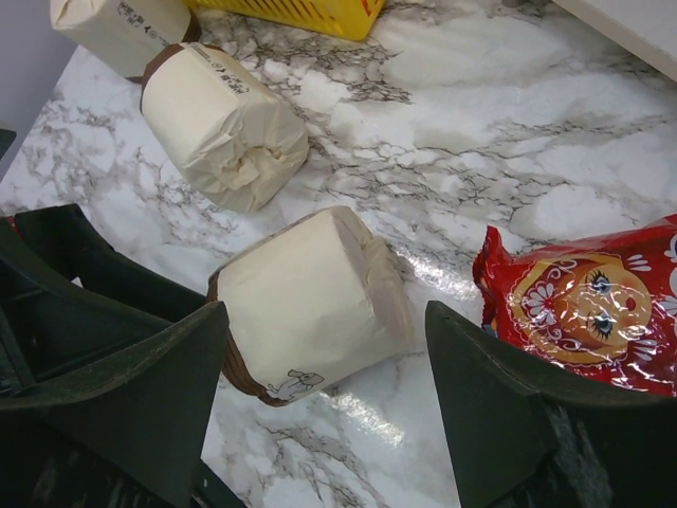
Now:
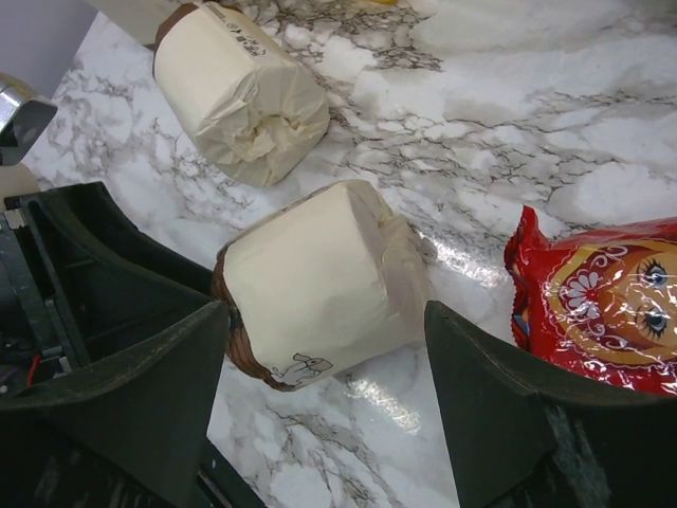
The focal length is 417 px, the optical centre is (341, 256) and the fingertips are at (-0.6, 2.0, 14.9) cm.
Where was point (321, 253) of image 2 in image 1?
[309, 275]
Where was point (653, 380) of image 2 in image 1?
[604, 376]
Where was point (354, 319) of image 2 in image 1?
[342, 334]
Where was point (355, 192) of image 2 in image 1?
[340, 218]
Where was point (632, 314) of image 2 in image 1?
[583, 319]
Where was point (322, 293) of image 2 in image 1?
[313, 313]
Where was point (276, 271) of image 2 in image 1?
[267, 293]
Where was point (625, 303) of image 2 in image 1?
[577, 309]
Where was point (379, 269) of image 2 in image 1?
[365, 289]
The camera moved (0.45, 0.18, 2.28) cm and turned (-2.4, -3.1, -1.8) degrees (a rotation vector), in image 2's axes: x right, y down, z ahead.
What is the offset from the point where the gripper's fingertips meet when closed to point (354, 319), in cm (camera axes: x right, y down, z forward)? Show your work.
In image 1: (342, 334)
Lens distortion: small
Corrected for the turn = (342, 334) rotated by (2.4, 3.1, 1.8) degrees = (362, 316)
Parallax in x = 362 - 354 = 8 px, too small to triangulate
Depth: about 22.6 cm
Right of the camera = (x - centre x) * depth / focal length = (354 - 341) * 22.6 / 417 = 0.7 cm
Down from the camera = (y - centre y) * depth / focal length = (319 - 256) * 22.6 / 417 = 3.4 cm
From the fingertips = (right, down, depth) - fingertips = (0.7, 3.4, 22.6) - (-0.6, 2.0, 14.9) = (1.3, 1.4, 7.7) cm
Between the fingers? no
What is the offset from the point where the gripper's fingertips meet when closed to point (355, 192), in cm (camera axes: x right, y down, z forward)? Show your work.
In image 1: (340, 218)
Lens distortion: small
Corrected for the turn = (340, 218) rotated by (2.4, 3.1, 1.8) degrees = (364, 201)
Parallax in x = 364 - 355 = 9 px, too small to triangulate
Depth: about 24.4 cm
Right of the camera = (x - centre x) * depth / focal length = (355 - 341) * 24.4 / 417 = 0.8 cm
Down from the camera = (y - centre y) * depth / focal length = (192 - 256) * 24.4 / 417 = -3.7 cm
From the fingertips = (right, down, depth) - fingertips = (0.8, -3.7, 24.4) - (-0.6, 2.0, 14.9) = (1.4, -5.7, 9.5) cm
Between the fingers? no
